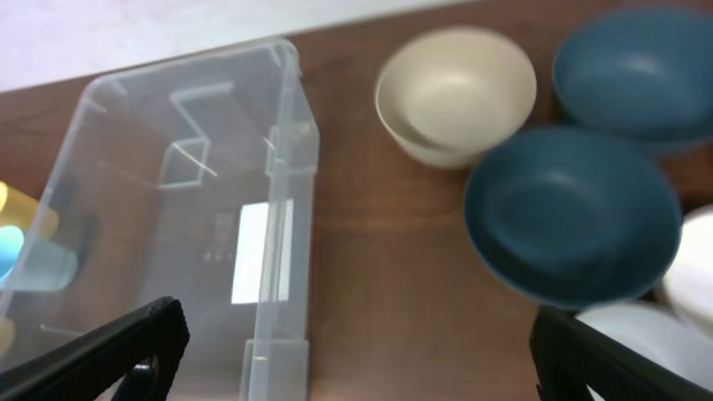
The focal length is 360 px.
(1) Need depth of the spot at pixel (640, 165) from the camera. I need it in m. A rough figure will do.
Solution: Depth: 0.31 metres.
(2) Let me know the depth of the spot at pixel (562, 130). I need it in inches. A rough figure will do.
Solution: Around 13 inches.
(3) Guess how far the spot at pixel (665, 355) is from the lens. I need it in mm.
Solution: That's 302 millimetres.
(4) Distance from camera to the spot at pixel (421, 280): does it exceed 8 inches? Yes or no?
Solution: yes
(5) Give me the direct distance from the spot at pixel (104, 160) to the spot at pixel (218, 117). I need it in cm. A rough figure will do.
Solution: Estimated: 14 centimetres.
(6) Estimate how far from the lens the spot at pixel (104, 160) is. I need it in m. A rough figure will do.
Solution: Looks like 0.43 metres.
